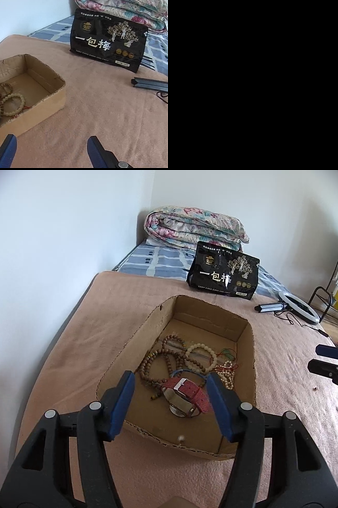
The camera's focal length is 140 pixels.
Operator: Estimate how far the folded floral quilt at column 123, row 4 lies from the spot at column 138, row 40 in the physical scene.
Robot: About 66.2 cm apart.
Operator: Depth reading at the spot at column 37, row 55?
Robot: Around 43.7 cm.
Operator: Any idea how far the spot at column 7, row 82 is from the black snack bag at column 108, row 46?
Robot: Around 31.2 cm.
